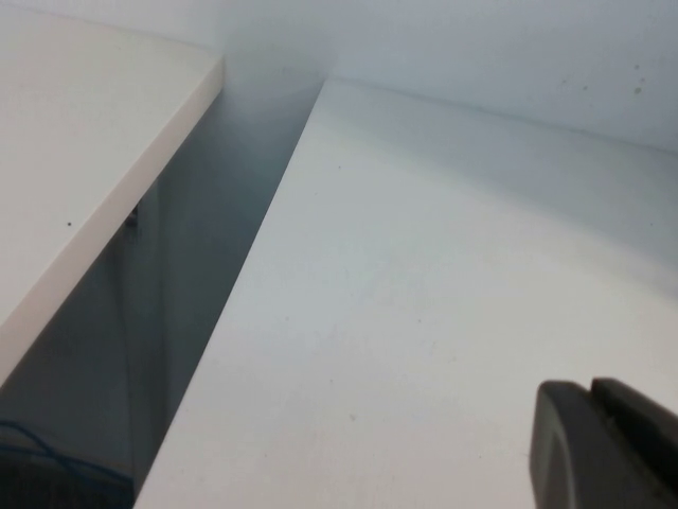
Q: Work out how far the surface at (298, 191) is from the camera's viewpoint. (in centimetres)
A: 42.4
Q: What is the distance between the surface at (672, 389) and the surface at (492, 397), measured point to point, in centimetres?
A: 10.2
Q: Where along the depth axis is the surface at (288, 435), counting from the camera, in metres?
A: 0.276
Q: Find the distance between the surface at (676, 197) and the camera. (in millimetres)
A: 508
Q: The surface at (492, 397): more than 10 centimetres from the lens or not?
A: yes
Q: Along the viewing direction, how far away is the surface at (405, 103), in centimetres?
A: 55.7
